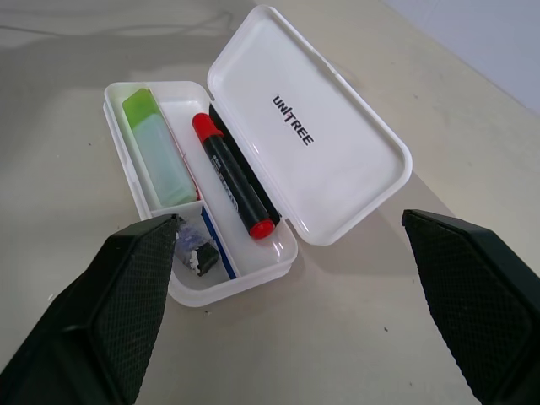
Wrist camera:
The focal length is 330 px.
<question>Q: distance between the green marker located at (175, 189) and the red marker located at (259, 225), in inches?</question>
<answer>approx. 2.3 in</answer>
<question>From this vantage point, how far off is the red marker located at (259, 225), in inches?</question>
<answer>approx. 8.4 in</answer>
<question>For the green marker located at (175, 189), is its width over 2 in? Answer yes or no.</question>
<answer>no</answer>
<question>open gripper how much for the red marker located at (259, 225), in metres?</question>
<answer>approx. 0.016 m</answer>
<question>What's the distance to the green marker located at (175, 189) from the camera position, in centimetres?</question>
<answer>approx. 21.6 cm</answer>
